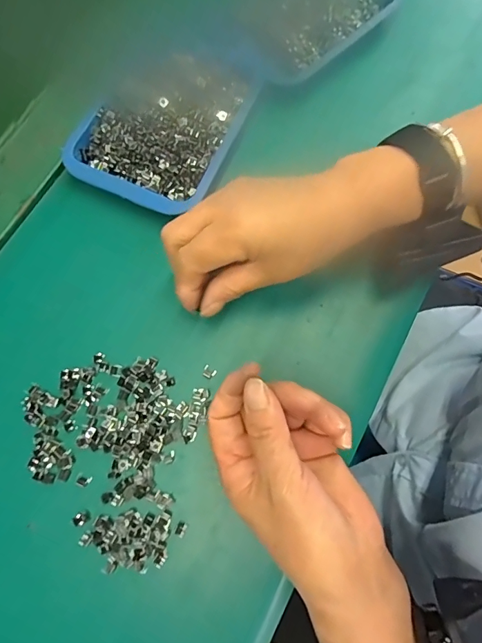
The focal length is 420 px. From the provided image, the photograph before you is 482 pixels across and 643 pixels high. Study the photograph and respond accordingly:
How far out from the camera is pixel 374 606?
0.217m

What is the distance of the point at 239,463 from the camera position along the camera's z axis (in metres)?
0.243

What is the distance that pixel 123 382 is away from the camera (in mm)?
299

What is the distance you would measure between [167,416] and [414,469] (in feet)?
0.747

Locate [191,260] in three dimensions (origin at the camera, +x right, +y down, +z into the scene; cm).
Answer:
(-2.9, -3.7, 24.7)

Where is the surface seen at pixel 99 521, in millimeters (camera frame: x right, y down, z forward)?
(-89, 126, 280)

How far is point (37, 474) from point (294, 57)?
36.9 cm

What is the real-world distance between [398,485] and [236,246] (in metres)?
0.280

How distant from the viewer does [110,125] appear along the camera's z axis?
0.325m

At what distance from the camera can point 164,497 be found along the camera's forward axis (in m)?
0.283

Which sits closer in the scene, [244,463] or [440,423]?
[244,463]

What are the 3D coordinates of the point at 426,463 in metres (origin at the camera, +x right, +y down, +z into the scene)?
(0.161, 0.122, 0.364)

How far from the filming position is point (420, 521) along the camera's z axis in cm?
35.6

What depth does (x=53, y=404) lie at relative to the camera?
299 millimetres

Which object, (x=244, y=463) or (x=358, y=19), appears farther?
(x=358, y=19)

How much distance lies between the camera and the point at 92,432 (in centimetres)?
29.1

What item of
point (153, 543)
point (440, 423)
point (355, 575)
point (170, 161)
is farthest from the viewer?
point (440, 423)

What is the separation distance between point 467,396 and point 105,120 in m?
0.362

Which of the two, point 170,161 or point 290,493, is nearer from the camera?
point 290,493

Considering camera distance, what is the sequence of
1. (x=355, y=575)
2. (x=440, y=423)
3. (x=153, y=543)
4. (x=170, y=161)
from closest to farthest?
(x=355, y=575) < (x=153, y=543) < (x=170, y=161) < (x=440, y=423)

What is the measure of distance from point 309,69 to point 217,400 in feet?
0.917

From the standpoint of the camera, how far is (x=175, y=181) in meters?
0.316

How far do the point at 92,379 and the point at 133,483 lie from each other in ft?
0.248
